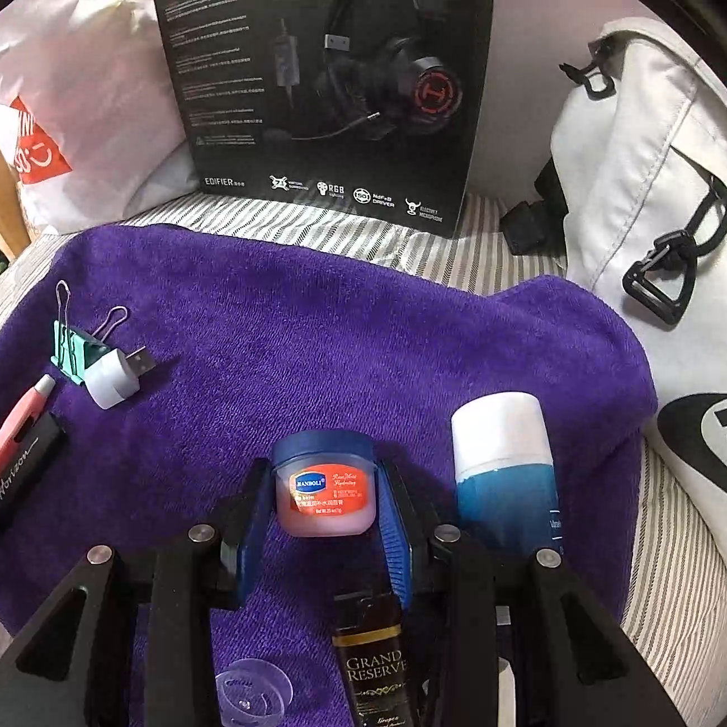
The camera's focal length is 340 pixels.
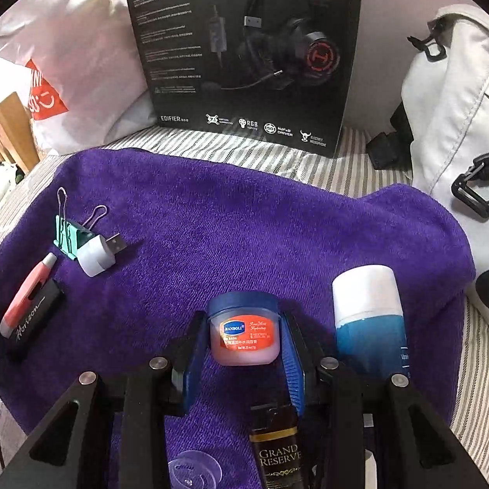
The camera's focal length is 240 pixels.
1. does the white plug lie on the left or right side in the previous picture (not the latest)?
left
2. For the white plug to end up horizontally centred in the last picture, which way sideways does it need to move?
right
